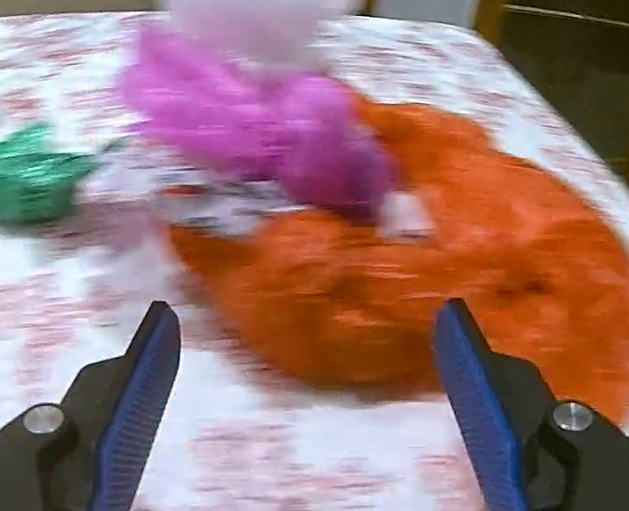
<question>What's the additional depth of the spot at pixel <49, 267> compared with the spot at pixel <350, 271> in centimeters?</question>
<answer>approximately 3.4 centimeters</answer>
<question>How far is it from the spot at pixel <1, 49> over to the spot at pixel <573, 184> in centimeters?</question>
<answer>approximately 45.6 centimeters</answer>
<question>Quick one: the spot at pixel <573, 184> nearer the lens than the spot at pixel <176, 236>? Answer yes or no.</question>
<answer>no</answer>
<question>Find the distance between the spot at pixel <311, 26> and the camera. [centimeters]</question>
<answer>approximately 24.4 centimeters</answer>
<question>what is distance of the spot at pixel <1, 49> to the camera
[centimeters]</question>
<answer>approximately 38.0 centimeters</answer>
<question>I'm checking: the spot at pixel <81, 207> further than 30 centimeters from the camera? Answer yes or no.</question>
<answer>no</answer>
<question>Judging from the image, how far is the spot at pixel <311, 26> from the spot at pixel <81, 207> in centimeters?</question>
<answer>approximately 14.7 centimeters</answer>
